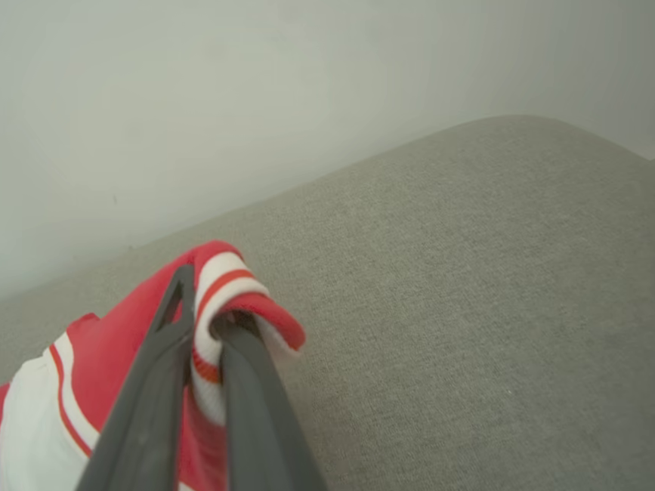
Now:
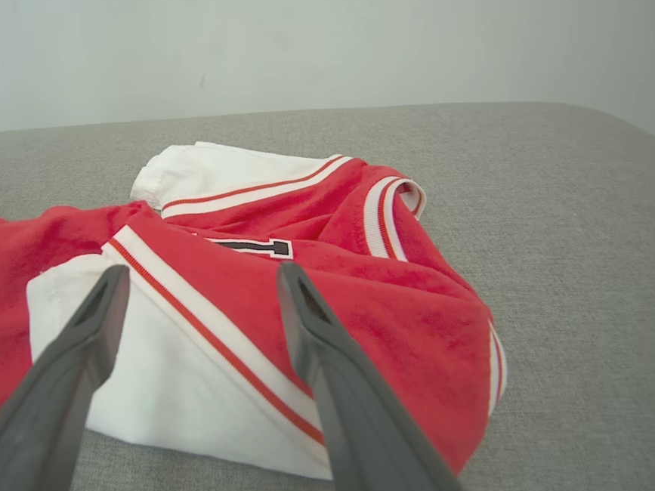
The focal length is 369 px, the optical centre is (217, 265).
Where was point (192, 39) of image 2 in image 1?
[87, 183]
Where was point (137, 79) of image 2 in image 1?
[53, 233]
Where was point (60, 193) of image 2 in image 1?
out of view
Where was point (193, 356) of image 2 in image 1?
out of view
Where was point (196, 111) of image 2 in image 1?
[121, 240]
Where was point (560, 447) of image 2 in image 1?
out of view
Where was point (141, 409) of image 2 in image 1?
out of view
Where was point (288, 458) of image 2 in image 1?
out of view
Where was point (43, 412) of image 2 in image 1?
on the gripper
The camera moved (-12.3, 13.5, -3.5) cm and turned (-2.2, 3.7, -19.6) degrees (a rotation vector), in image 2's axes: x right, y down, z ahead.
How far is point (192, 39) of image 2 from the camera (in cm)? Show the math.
Match in image 1: (87, 183)
Lens distortion: small
Corrected for the turn = (87, 183) rotated by (2.2, -3.7, 19.6) degrees = (97, 122)
Parallax in x = 97 - 192 = -95 px
Pixels from centre = 97 - 217 = -120 px
Depth = (focal length · move right - pixels from centre · move ahead) / parallax = (369 · (-12.3) - (-120) · (-3.5)) / (-95) = (-4538.7 - 420) / (-95) = -4958.7 / (-95) = 52.2 cm
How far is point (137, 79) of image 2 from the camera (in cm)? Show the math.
Match in image 1: (53, 233)
Lens distortion: small
Corrected for the turn = (53, 233) rotated by (2.2, -3.7, 19.6) degrees = (46, 158)
Parallax in x = 46 - 137 = -91 px
Pixels from centre = 46 - 217 = -171 px
Depth = (focal length · move right - pixels from centre · move ahead) / parallax = (369 · (-12.3) - (-171) · (-3.5)) / (-91) = (-4538.7 - 598.5) / (-91) = -5137.2 / (-91) = 56.5 cm
